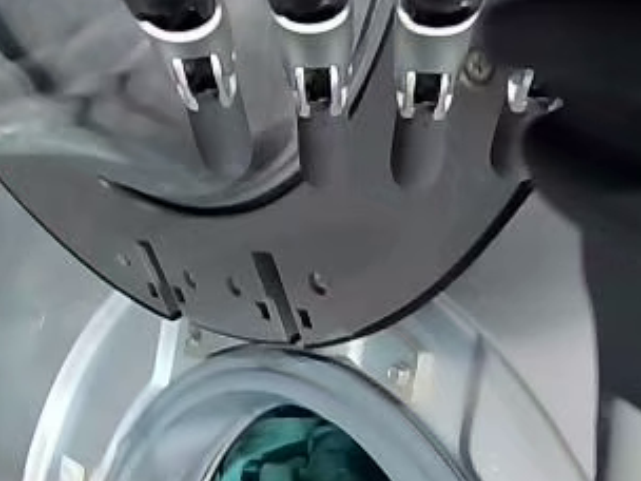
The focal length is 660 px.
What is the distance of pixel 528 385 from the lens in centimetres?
26.0

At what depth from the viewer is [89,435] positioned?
1.522ft

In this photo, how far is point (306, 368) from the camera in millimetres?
345

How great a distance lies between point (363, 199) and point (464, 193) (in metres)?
0.04

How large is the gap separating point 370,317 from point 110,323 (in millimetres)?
269

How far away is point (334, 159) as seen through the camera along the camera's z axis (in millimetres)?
199

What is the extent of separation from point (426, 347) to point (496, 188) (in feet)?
0.41

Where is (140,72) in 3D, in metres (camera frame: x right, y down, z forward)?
(-0.057, -0.053, 0.227)

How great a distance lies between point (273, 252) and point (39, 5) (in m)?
0.11

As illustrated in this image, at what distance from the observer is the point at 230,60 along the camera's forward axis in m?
0.15

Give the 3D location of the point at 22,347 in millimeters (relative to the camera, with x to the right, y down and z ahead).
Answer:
(-226, 83, 525)

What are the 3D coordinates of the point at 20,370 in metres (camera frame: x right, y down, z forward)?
(-0.227, 0.101, 0.522)

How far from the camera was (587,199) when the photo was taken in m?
0.06

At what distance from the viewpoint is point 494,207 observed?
7.54 inches

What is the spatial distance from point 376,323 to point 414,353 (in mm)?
69

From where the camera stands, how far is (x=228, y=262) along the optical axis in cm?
28.5

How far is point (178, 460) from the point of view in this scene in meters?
0.45

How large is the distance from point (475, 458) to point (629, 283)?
225mm
